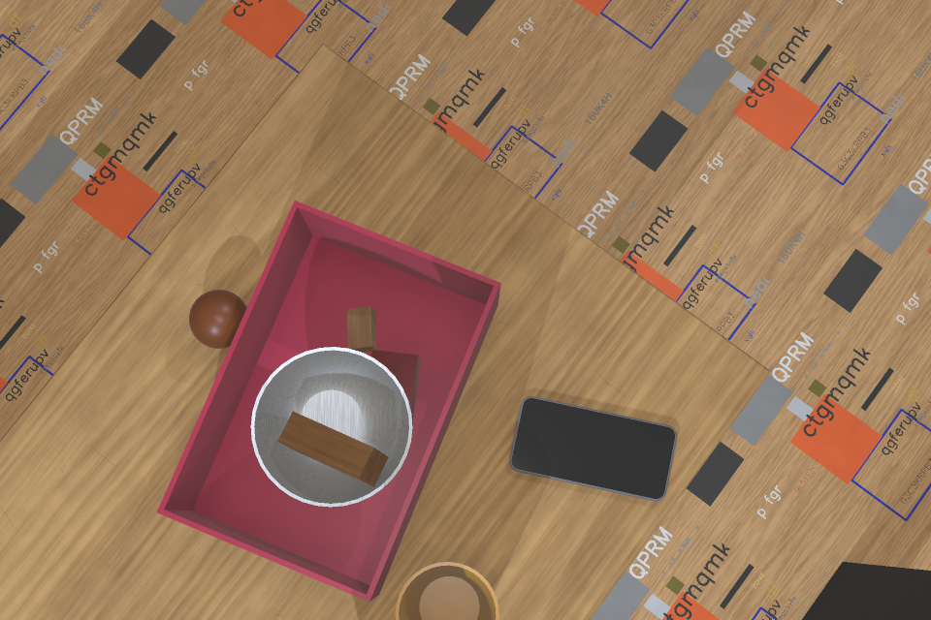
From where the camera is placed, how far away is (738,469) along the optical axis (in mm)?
2068

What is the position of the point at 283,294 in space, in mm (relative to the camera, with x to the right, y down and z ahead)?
(-176, -15, 1270)

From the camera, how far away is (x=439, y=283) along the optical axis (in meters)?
1.269

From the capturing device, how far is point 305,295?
1285mm

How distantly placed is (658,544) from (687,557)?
4.9cm

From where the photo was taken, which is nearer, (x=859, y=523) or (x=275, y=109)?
(x=275, y=109)

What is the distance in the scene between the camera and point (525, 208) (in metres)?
1.301

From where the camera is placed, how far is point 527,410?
49.64 inches

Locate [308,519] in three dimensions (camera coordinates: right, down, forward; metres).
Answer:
(-0.149, 0.200, 1.250)

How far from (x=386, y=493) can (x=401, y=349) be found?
14.0cm

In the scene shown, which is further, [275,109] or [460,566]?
[275,109]

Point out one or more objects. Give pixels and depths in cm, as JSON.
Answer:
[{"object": "ball", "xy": [216, 318], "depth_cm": 122.8}, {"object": "phone", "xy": [593, 449], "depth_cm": 125.5}]

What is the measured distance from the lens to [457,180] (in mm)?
1306

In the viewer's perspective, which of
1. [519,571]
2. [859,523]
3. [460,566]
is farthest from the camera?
[859,523]

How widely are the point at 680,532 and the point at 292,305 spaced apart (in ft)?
3.231

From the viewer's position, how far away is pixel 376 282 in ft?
4.223

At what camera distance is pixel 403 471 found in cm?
125.7

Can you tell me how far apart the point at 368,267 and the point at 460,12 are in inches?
39.96
